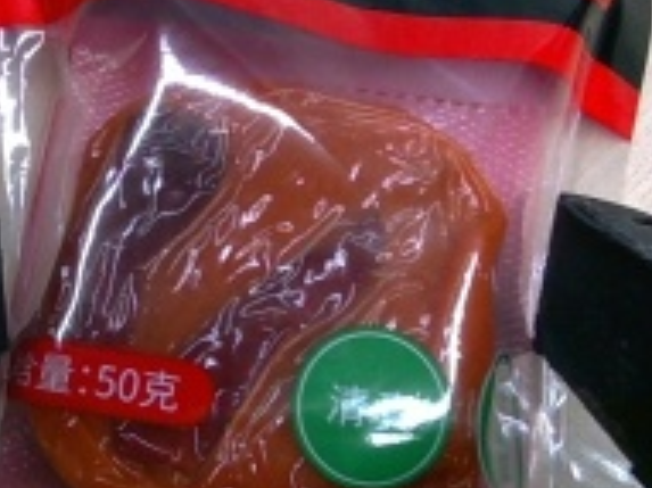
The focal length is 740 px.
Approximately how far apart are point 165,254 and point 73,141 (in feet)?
0.063

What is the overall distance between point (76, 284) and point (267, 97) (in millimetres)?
33

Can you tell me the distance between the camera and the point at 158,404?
0.273ft

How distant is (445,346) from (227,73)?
42 millimetres

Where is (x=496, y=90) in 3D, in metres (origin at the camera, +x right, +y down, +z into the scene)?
(0.022, -0.020, 0.099)

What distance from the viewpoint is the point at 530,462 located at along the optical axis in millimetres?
96

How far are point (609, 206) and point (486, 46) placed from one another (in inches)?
0.99

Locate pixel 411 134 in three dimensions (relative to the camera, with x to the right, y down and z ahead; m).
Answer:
(0.010, -0.014, 0.093)

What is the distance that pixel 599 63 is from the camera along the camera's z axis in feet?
0.367

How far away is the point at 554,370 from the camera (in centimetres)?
9.7

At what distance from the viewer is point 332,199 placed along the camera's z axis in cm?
8.9

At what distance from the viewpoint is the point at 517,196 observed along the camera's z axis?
9.9 cm

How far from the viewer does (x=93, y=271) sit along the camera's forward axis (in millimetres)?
85

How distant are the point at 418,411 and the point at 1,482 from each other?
4.9 cm

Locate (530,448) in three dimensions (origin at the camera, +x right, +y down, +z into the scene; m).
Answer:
(0.024, 0.025, 0.096)

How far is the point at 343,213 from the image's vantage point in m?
0.088

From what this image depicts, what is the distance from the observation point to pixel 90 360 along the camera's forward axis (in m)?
0.083
